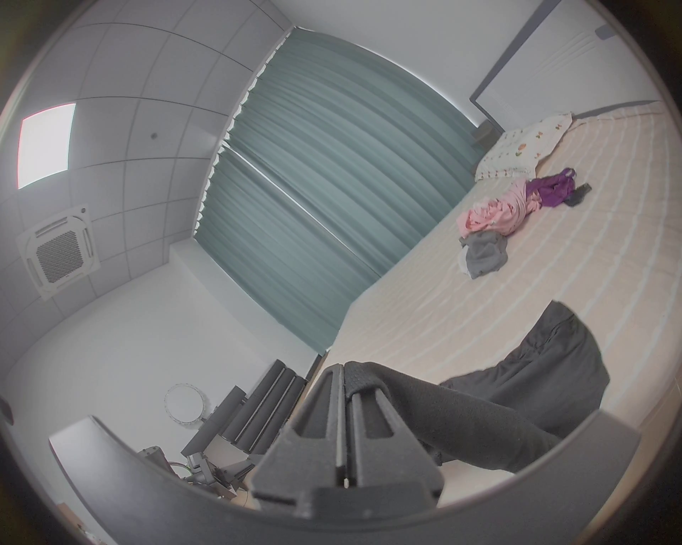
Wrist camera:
The surface at (x=384, y=293) is how far from the camera in m? -> Maybe 1.20m.
Please compare the surface at (x=238, y=240) and the surface at (x=249, y=398) and say which is nearer to the camera. -> The nearer one is the surface at (x=249, y=398).
Along the viewing direction, how far away is the surface at (x=206, y=292) in m? -> The surface at (x=206, y=292) sits about 2.26m away.
From the surface at (x=206, y=292), how far is the surface at (x=249, y=398) in m? -> Looks like 1.54m.
